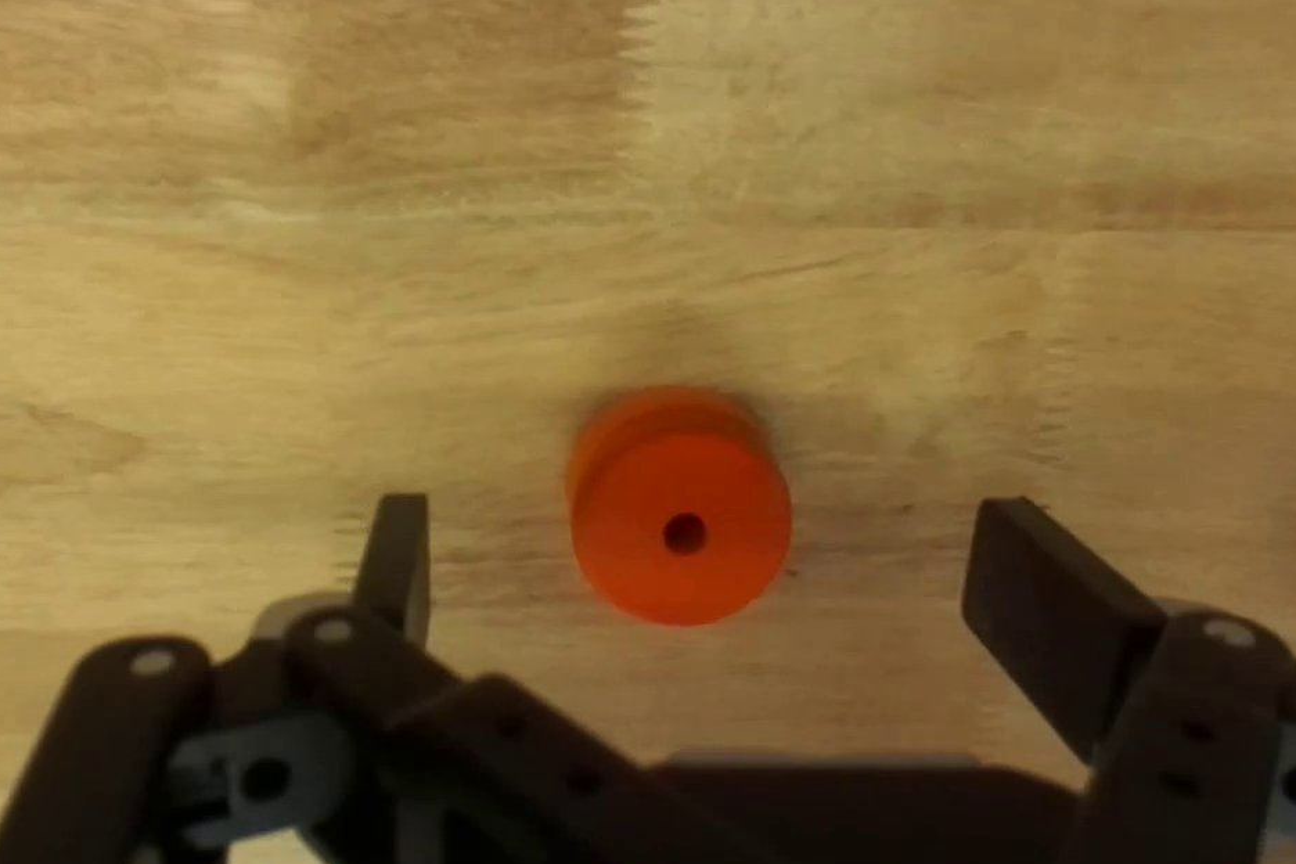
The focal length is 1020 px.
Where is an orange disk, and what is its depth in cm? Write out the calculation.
Position in the image: (681, 492)
Edge pixels: (670, 386), (688, 626)
Size in the image = sqrt((688 - 670)**2 + (626 - 386)**2) = 241 px
Physical size ~ 4.1 cm
Distance from the camera = focal length * physical size / size in the image = 1020 * 4.1 / 241 = 17.4 cm
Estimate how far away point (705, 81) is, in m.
0.166
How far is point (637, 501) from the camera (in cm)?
16.7
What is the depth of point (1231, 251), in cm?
17.8
